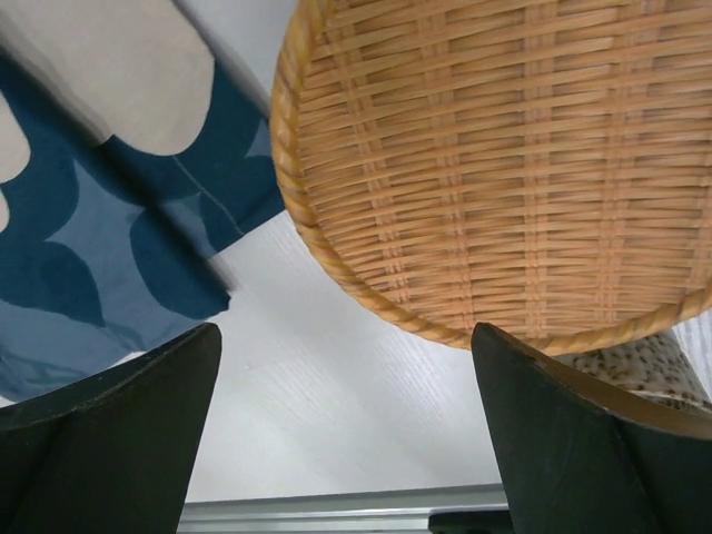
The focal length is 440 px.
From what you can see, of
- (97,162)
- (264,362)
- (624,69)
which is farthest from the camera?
(264,362)

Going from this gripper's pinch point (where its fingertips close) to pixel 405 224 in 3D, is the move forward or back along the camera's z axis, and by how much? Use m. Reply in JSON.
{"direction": "forward", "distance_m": 0.026}

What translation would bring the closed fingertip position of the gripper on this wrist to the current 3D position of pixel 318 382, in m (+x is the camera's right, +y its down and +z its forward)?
(-0.020, 0.050, 0.125)

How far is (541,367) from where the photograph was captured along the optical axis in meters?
0.102

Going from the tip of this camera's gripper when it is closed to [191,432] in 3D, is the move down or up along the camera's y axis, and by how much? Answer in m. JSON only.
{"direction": "down", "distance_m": 0.025}

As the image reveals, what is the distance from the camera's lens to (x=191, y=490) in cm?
44.3

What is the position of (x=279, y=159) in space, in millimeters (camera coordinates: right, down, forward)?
(-28, -40, 158)

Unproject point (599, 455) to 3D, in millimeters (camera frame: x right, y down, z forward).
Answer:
(41, 31, 73)

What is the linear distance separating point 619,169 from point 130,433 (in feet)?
0.538

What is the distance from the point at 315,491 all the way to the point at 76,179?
1.030 feet

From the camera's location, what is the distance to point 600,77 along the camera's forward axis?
0.131 metres

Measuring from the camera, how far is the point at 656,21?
118mm

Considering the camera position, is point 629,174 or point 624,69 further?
point 629,174

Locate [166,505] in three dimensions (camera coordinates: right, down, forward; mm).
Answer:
(-46, 57, 105)

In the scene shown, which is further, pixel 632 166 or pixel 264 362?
pixel 264 362

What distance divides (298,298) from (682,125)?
173 mm

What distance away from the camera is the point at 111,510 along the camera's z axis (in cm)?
8.1

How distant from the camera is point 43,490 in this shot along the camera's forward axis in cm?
6.3

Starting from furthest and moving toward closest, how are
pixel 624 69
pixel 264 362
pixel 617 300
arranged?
pixel 264 362 > pixel 617 300 > pixel 624 69

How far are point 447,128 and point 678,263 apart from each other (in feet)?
0.326

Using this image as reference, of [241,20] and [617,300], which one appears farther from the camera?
[617,300]

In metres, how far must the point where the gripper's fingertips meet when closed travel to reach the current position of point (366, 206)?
0.052

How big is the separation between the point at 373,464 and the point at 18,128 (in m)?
0.302

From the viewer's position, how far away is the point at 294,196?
6.57 inches

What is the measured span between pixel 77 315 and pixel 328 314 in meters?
0.173

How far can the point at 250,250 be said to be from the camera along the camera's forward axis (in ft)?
0.704

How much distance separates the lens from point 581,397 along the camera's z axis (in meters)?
0.084
